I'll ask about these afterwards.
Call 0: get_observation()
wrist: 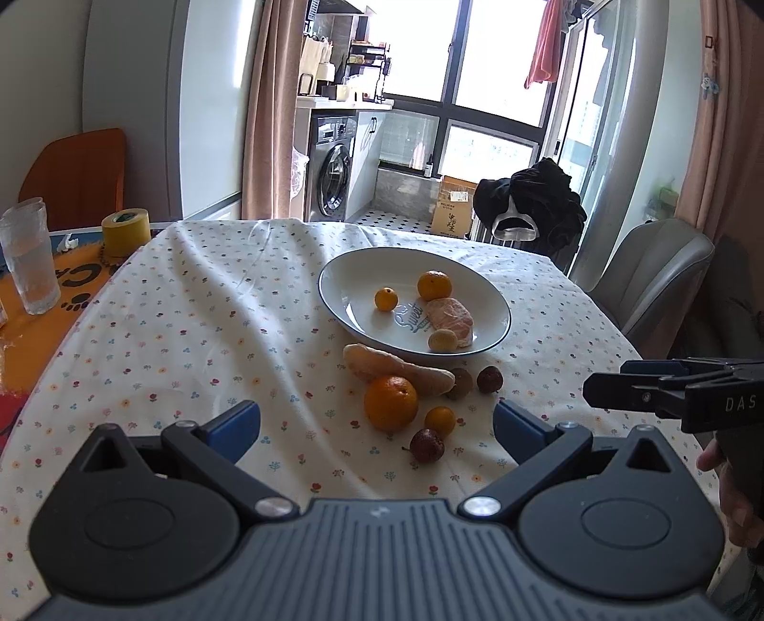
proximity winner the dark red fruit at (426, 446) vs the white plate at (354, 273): the dark red fruit
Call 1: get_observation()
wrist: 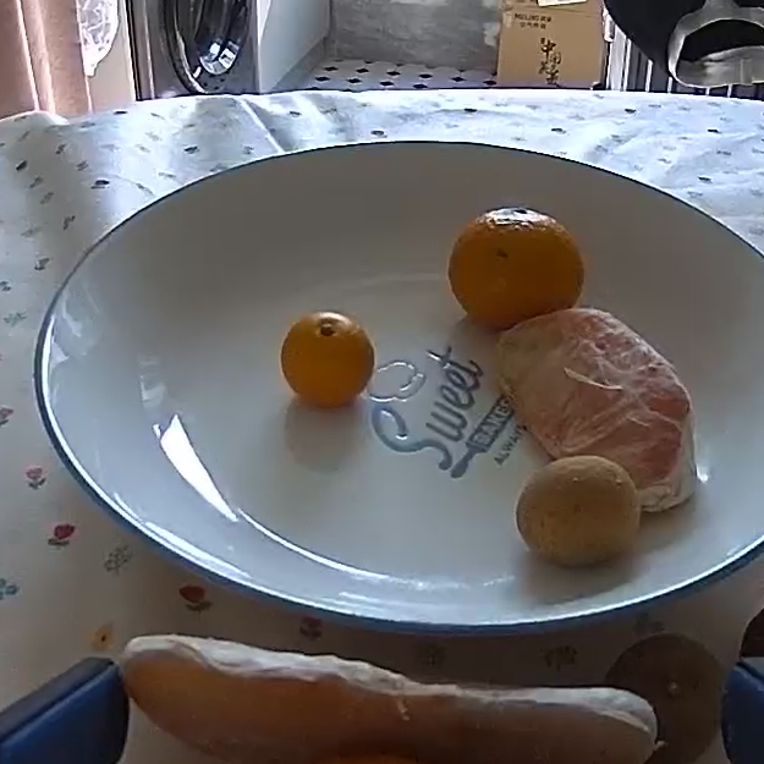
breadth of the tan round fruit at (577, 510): 0.029 m
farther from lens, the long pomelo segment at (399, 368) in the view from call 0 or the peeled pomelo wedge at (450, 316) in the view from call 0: the peeled pomelo wedge
